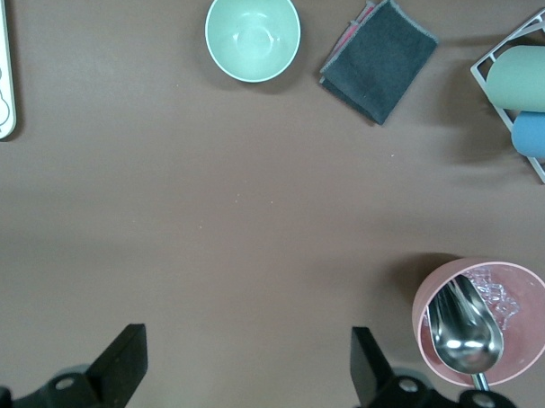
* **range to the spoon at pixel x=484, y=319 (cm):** 50
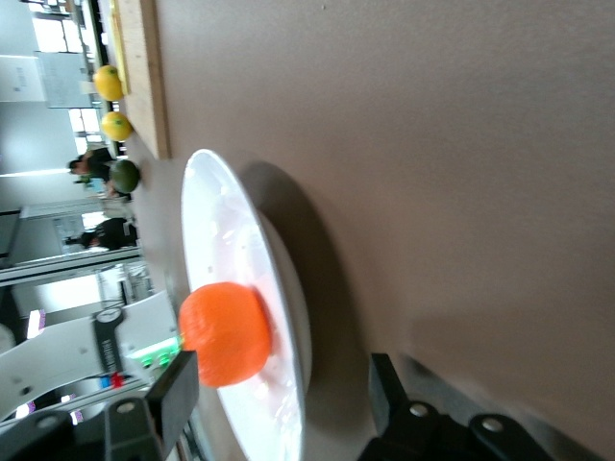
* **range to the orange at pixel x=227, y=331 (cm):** 24
